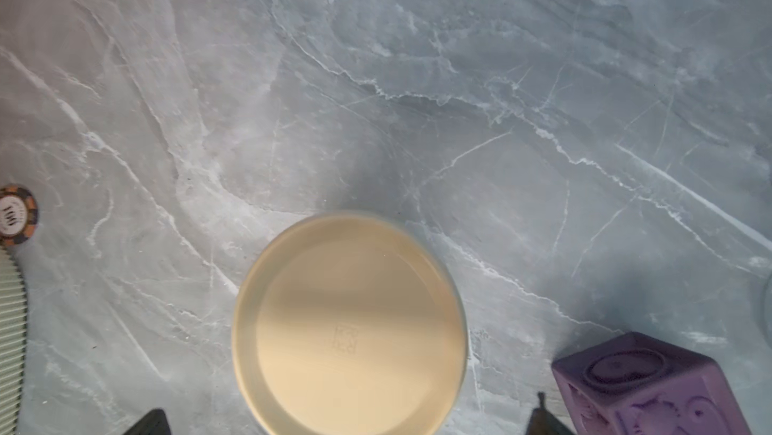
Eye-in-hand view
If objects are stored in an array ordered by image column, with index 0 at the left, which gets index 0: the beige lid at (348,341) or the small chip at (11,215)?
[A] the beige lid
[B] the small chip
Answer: B
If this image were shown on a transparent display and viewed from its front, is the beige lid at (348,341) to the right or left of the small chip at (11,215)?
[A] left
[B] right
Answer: B
